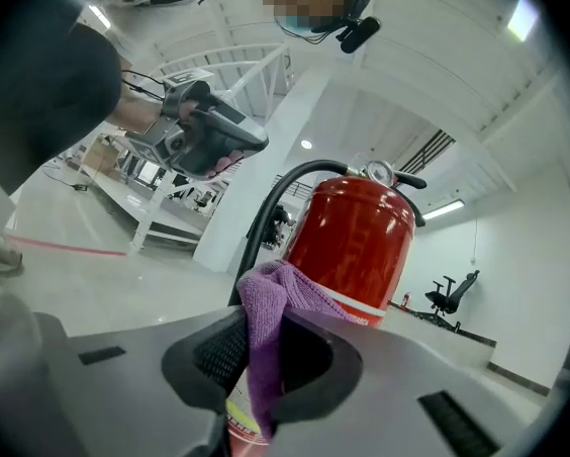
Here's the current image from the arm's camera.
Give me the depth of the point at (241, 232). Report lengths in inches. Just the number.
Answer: 43.1
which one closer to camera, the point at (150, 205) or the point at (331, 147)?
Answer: point at (150, 205)
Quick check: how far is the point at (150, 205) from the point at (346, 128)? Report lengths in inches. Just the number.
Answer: 273.4
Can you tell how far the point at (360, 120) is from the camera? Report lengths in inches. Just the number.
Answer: 187.2
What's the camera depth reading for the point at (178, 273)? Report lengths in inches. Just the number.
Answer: 24.0
